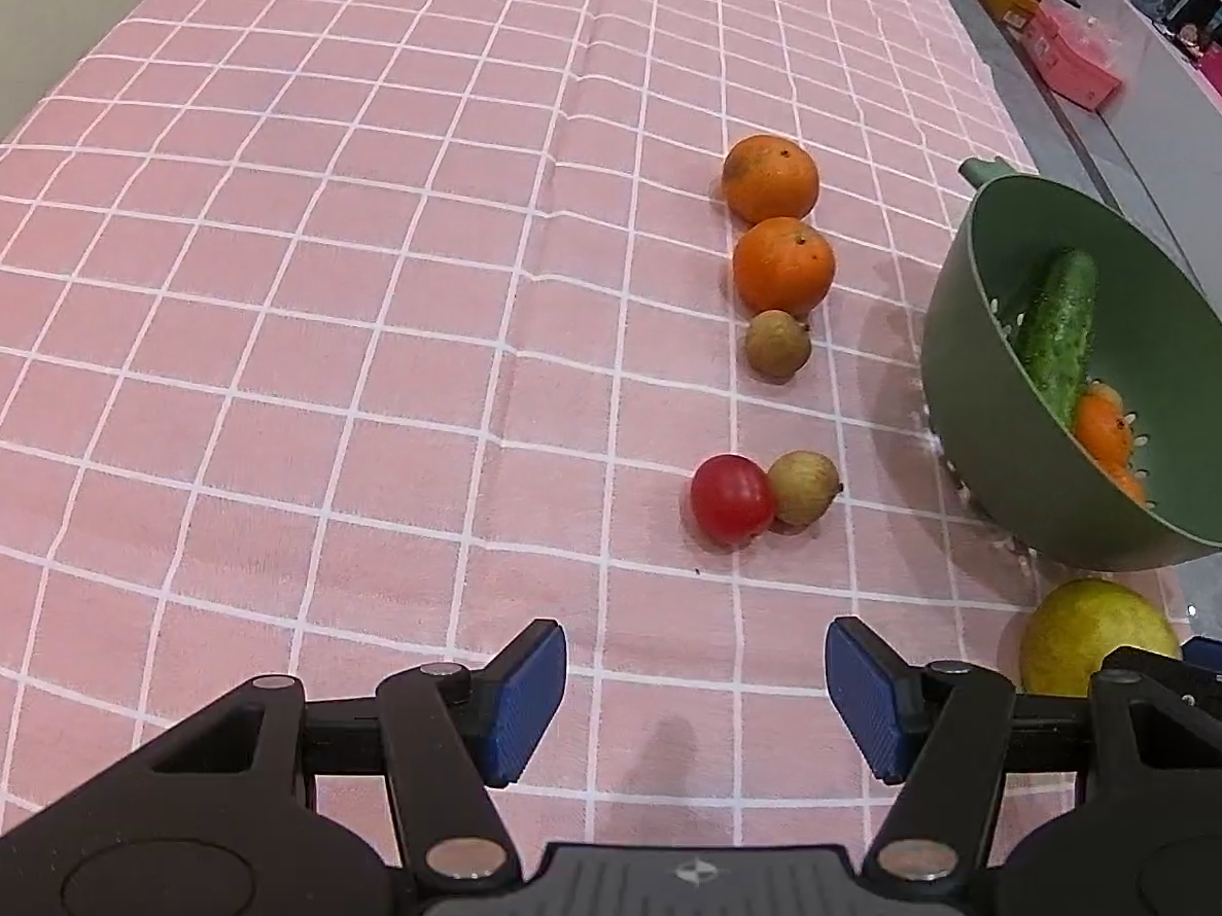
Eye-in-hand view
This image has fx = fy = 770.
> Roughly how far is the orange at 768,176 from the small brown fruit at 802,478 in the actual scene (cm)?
15.1 centimeters
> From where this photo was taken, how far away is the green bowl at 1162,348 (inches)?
14.2 inches
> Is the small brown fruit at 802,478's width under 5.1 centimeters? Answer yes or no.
Yes
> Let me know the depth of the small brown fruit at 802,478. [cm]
26.9 centimeters
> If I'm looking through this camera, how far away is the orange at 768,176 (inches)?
13.2 inches
